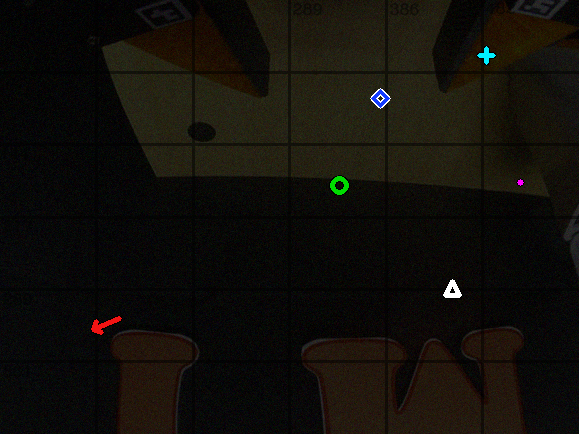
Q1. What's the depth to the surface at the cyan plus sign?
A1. 3.8 inches

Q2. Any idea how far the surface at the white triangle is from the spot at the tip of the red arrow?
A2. 24.0 inches

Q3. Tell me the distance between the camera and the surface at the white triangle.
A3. 19.2 inches

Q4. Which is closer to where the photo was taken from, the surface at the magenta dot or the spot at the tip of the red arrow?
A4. the spot at the tip of the red arrow

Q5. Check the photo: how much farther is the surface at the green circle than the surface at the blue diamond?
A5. 6.6 inches

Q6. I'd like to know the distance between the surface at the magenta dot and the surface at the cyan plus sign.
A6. 27.5 inches

